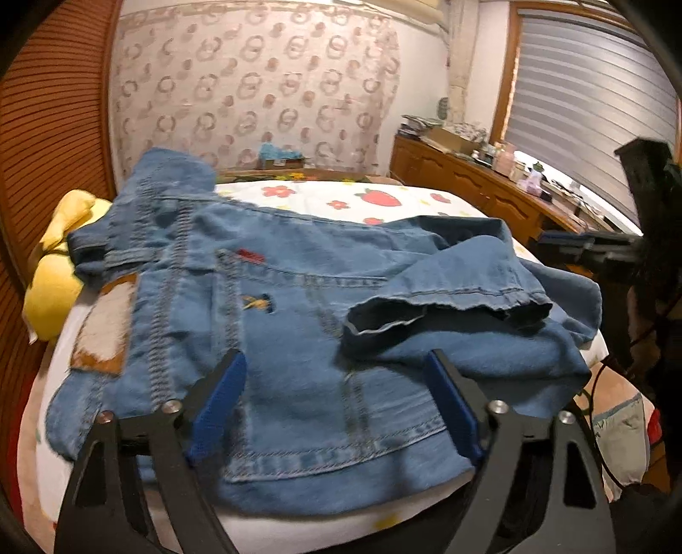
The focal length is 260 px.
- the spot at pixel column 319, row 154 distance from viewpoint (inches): 79.9
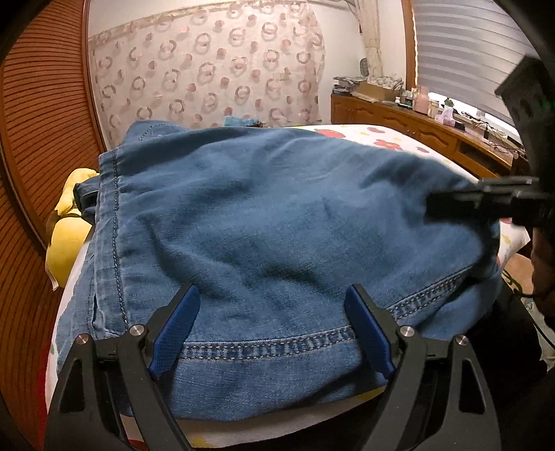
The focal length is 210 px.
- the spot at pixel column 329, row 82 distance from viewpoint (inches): 74.6
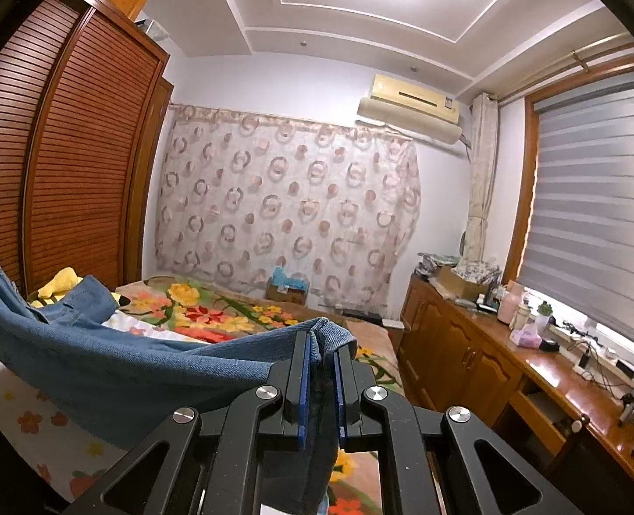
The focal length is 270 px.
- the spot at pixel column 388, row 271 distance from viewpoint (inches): 93.8
